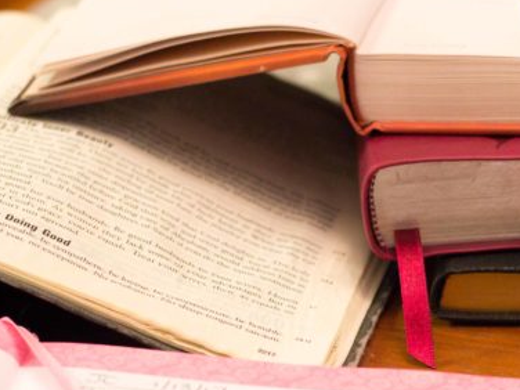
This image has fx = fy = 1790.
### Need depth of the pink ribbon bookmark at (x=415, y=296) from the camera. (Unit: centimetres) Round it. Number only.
66

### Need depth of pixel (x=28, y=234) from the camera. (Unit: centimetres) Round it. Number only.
64

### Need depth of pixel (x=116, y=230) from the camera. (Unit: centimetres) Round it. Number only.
66

